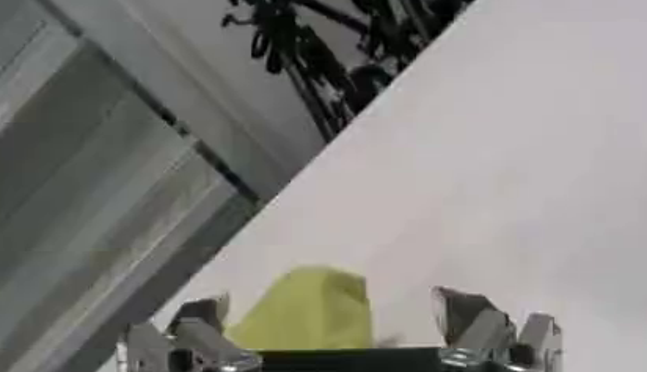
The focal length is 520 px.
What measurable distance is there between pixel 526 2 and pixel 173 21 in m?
1.119

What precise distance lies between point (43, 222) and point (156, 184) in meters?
0.292

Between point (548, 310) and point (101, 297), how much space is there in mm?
954

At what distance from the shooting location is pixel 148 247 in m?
1.000

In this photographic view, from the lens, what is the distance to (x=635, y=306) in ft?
0.633

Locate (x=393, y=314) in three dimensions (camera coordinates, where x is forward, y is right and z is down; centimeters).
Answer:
(28.5, 3.8, 7.1)

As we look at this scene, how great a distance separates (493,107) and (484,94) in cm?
2.4

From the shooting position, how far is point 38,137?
1218 millimetres

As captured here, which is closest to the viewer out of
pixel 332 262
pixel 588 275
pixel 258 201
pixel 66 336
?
pixel 588 275

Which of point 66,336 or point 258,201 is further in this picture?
point 66,336

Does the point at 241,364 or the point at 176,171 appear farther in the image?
the point at 176,171

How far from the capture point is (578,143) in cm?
27.5

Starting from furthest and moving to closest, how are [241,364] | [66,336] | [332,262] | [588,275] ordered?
[66,336]
[332,262]
[588,275]
[241,364]

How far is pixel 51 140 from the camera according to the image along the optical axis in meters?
1.225

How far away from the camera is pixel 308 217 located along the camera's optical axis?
445 millimetres

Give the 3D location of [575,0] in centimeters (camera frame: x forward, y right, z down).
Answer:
(37.6, 18.2, -13.4)

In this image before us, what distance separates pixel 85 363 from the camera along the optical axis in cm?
140.4

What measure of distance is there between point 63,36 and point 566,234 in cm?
84.6

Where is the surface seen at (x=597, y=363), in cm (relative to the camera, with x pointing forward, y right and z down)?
(18.9, 10.0, 6.5)

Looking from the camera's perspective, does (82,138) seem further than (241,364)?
Yes

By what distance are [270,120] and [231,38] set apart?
9.55 inches

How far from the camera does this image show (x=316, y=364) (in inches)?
6.01

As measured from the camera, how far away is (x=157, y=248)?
37.67 inches
